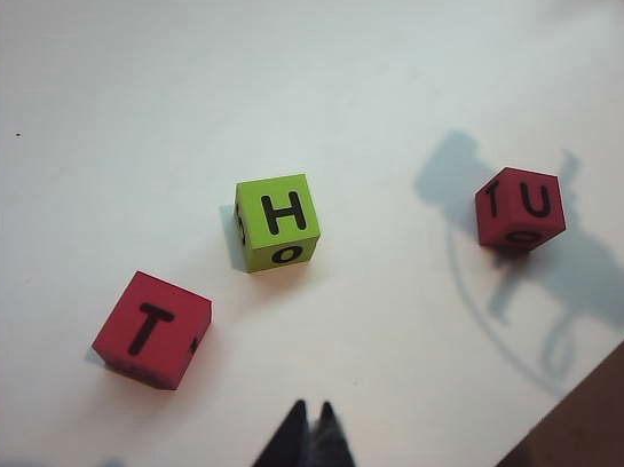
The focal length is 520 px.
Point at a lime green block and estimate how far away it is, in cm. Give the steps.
Location: (277, 224)
Opposite edges: (267, 179), (285, 264)
Size in the image = √((285 − 267)² + (264 − 179)²) = 87 px
Actual size ≈ 6.6 cm
Depth = focal length × actual size / size in the image = 520 × 6.6 / 87 = 39.4 cm
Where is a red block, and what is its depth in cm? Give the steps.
Location: (152, 332)
Opposite edges: (113, 310), (194, 351)
Size in the image = √((194 − 113)² + (351 − 310)²) = 91 px
Actual size ≈ 5.3 cm
Depth = focal length × actual size / size in the image = 520 × 5.3 / 91 = 30.3 cm
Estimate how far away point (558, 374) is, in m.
0.421
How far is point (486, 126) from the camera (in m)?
0.519
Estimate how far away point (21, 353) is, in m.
0.333
